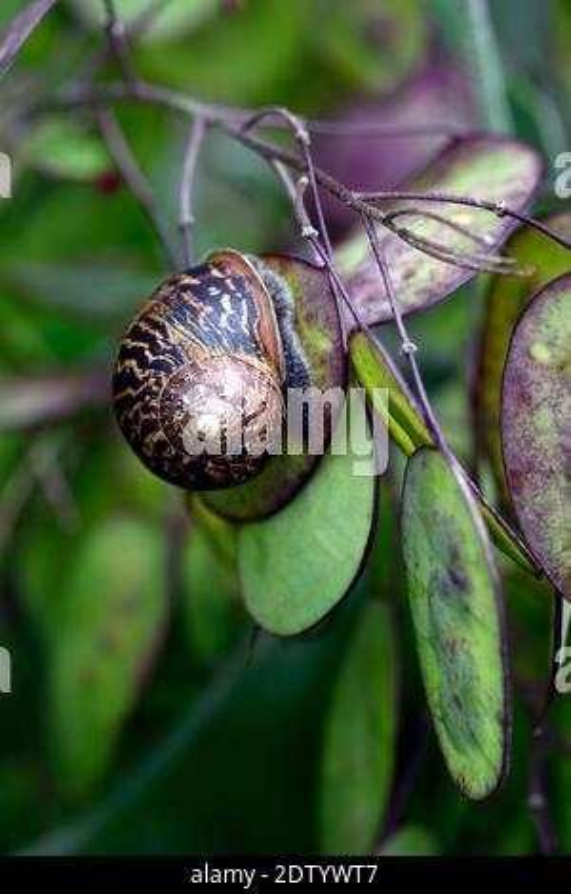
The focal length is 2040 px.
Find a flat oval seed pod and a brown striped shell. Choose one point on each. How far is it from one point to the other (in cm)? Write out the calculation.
Flat oval seed pod: pixel (455, 622), depth: about 23.1 cm
Brown striped shell: pixel (204, 375), depth: about 25.2 cm
Offset across the image: about 4.1 cm
Depth offset = 25.2 - 23.1 = 2.1 cm
Straight-line distance = sqrt(offset across the image^2 + depth offset^2) = sqrt(4.1^2 + 2.1^2) = 4.6 cm
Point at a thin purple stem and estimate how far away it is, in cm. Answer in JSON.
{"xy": [189, 187], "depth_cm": 28.3}
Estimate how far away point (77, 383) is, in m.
0.371
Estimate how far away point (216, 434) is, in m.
0.250
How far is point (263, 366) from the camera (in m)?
0.250
